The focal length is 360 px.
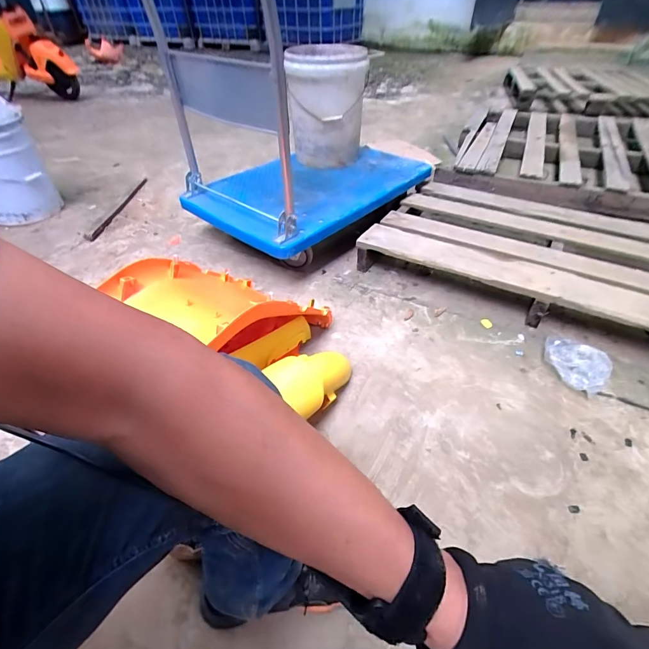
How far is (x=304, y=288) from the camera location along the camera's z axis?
1175 millimetres

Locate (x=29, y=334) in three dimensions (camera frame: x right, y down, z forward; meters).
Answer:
(-0.126, 0.004, 0.154)

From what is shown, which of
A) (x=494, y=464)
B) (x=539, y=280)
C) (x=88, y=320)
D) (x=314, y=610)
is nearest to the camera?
(x=88, y=320)

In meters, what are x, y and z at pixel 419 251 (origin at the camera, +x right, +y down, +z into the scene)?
(0.291, -0.224, 1.100)

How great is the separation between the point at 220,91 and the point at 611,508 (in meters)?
1.346

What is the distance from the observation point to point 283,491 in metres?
0.187

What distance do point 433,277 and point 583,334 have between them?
437 mm

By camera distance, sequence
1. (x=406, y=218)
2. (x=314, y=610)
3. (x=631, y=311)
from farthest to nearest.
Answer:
1. (x=406, y=218)
2. (x=631, y=311)
3. (x=314, y=610)

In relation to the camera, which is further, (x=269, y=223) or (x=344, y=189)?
(x=344, y=189)

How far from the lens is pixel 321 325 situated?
1011 mm

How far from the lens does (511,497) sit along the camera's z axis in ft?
2.179

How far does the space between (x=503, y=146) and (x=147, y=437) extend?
7.014 feet

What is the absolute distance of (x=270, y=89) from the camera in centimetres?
86.7

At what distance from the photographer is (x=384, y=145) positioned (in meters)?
2.253

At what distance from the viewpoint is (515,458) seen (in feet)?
2.369

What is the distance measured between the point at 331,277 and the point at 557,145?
152.7 cm

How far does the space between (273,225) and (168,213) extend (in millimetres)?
756

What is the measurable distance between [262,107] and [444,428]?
894mm

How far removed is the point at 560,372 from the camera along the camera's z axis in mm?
864

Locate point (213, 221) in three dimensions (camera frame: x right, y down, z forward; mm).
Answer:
(-359, -334, 1175)

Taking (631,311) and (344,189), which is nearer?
(631,311)

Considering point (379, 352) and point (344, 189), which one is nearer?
point (379, 352)

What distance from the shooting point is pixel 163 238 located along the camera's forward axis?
144.1 centimetres
